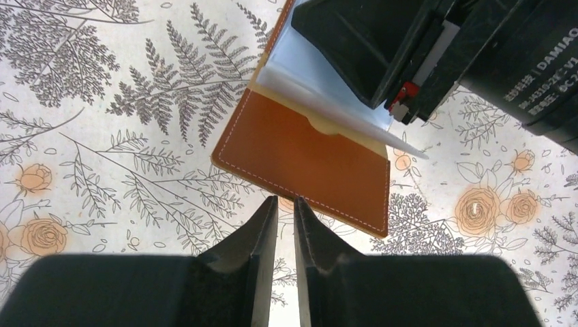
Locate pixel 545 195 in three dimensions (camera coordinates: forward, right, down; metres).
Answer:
(0.243, 0.214, 0.025)

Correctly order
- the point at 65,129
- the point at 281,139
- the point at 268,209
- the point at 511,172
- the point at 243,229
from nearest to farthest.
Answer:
the point at 243,229 < the point at 268,209 < the point at 281,139 < the point at 65,129 < the point at 511,172

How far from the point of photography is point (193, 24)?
0.625 ft

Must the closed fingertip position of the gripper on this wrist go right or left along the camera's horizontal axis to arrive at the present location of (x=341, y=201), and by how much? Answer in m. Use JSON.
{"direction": "right", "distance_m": 0.030}

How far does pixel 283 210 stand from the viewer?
0.21 metres

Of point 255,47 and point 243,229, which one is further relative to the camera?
point 255,47

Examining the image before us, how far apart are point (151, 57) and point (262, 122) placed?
0.09 m

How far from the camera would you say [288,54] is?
0.572ft

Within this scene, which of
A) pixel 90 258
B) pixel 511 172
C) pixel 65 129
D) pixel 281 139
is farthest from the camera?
pixel 511 172

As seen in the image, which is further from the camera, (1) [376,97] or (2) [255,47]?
(2) [255,47]

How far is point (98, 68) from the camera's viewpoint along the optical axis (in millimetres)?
186

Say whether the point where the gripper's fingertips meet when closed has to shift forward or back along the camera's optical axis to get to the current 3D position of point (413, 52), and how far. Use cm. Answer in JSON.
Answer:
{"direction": "back", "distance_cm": 2.4}

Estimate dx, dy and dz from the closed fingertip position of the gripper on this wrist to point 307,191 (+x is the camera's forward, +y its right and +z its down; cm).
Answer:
(0.6, 1.1, -0.5)

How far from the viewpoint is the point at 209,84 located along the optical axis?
0.643 ft

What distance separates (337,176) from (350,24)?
0.08 meters

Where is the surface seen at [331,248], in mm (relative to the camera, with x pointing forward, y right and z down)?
(83, 12, 23)

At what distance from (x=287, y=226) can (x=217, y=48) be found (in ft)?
0.43

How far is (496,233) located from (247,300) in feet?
0.85

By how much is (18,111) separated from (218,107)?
0.405 ft

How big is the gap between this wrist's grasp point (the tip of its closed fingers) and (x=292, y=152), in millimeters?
29

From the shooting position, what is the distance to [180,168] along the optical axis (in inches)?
7.86

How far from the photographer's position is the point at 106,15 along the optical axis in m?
0.18

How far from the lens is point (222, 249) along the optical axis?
82mm

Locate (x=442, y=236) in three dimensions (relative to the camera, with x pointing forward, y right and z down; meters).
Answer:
(0.234, 0.122, 0.056)

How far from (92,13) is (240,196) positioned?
14.9cm

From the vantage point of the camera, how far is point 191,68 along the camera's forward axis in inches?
7.61
